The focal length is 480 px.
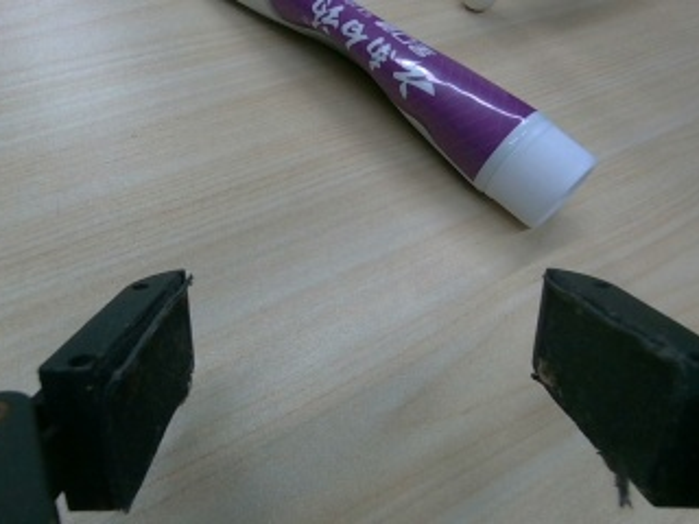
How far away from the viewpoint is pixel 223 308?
0.418 feet

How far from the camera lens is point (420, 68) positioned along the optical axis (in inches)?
5.98

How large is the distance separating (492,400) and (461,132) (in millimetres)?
80

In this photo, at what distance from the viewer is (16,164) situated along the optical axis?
140mm

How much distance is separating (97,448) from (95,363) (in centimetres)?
1.2

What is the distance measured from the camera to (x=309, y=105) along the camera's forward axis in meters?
0.174

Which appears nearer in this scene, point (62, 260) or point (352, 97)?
point (62, 260)

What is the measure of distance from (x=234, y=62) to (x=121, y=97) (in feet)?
0.146

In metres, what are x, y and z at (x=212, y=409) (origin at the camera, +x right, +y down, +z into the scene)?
(-0.033, 0.036, 0.113)

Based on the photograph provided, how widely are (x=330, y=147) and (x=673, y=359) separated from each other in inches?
4.84

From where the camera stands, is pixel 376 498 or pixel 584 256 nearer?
pixel 376 498

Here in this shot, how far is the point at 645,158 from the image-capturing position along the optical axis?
18.7 cm

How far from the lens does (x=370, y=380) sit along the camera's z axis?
12.3cm

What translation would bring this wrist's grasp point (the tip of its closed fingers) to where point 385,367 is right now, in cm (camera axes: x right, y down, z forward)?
(0.5, 2.0, 1.2)

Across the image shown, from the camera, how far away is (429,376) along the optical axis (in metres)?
0.127

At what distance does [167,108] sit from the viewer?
6.38 inches

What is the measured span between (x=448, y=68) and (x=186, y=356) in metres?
0.120

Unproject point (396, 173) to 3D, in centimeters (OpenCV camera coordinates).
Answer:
(1.6, -3.0, 16.3)

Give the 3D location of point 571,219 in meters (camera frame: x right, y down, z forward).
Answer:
(0.075, -0.014, 0.164)

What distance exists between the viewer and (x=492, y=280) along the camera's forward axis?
14.6 centimetres

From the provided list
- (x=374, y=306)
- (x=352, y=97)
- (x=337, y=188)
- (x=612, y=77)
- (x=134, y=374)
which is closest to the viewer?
(x=134, y=374)

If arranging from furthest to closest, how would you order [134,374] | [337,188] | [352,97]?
[352,97] → [337,188] → [134,374]

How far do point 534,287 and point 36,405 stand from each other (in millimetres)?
131

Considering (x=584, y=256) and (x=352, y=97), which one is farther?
(x=352, y=97)

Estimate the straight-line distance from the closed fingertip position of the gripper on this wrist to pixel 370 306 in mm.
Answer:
22

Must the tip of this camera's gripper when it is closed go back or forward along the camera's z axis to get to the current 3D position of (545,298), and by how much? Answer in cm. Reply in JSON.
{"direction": "back", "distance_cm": 2.0}

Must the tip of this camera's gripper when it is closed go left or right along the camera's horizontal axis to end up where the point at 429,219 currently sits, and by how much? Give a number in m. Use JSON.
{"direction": "right", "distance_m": 0.021}
